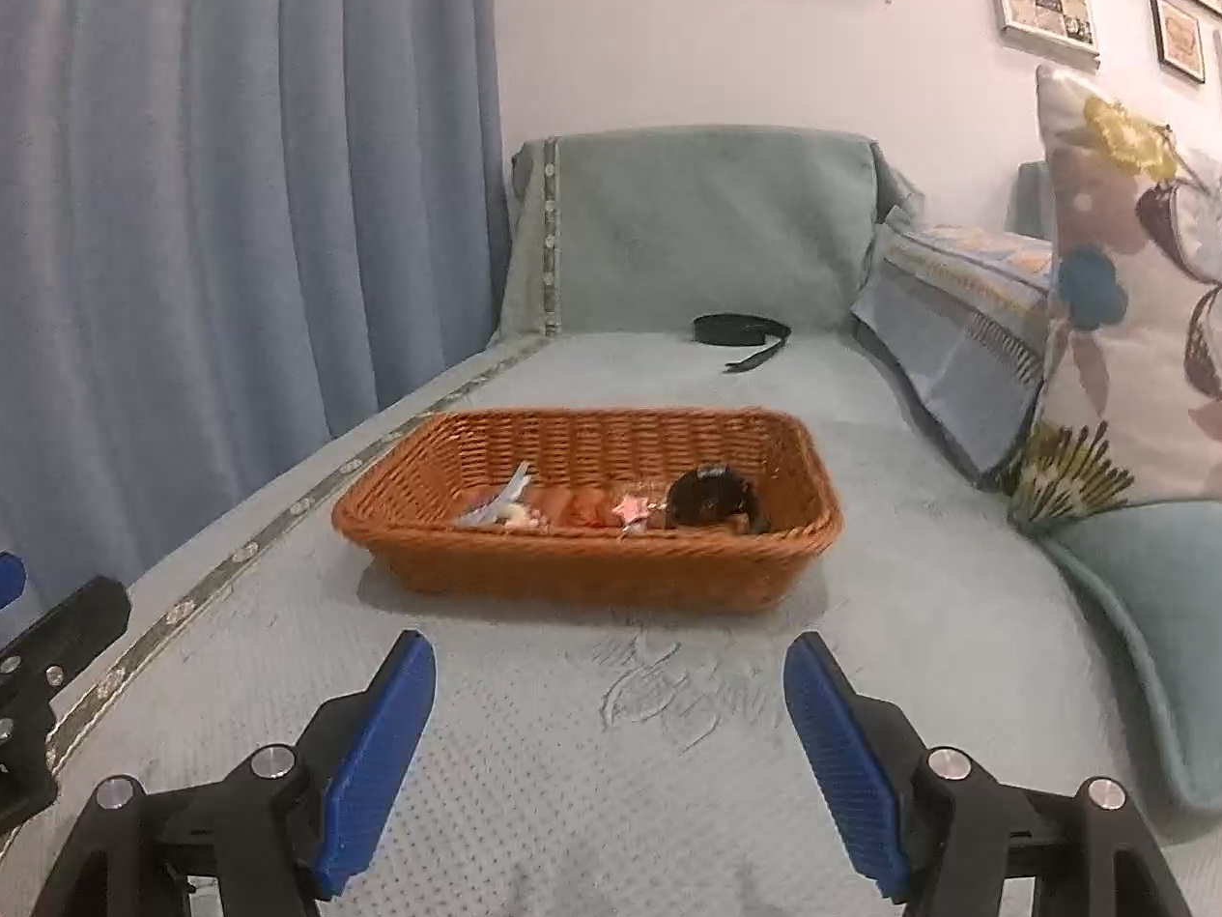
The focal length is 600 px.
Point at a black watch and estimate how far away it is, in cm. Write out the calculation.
Position in the image: (714, 498)
Edges: (668, 491), (759, 502)
Apparent span = sqrt((759 - 668)**2 + (502 - 491)**2) = 92 px
True span ~ 5.7 cm
Depth = focal length * true span / apparent span = 600 * 5.7 / 92 = 37.2 cm
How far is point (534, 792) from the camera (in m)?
0.226
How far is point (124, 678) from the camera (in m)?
0.281
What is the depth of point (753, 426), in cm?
43.4
